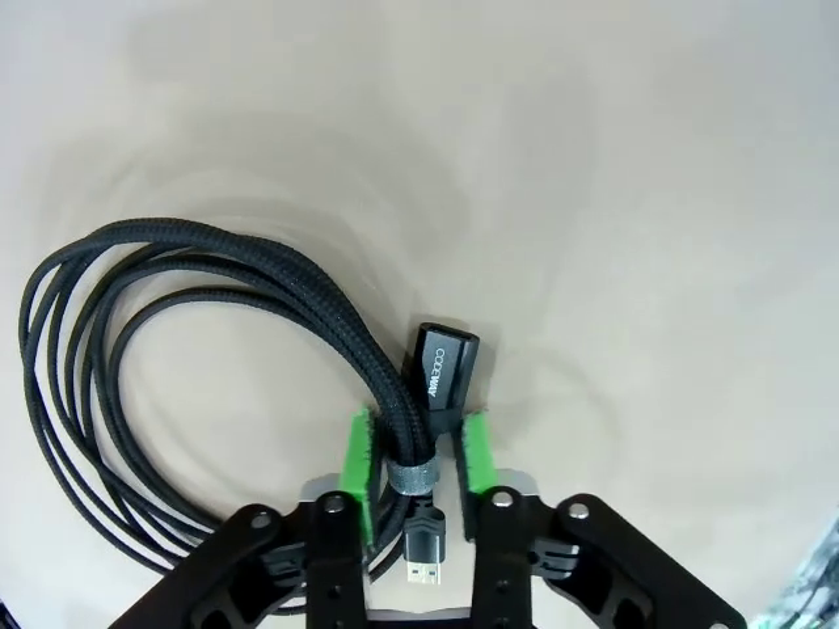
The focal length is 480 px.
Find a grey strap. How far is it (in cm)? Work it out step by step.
Location: (417, 478)
Edge pixels: (389, 477), (438, 475)
Size in the image = √((438 − 389)² + (477 − 475)²) = 49 px
Real size ≈ 1.5 cm
Depth = focal length × real size ÷ size in the image = 480 × 1.5 ÷ 49 = 14.7 cm
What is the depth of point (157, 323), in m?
0.148
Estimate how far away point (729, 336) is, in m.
0.137
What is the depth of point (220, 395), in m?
0.156
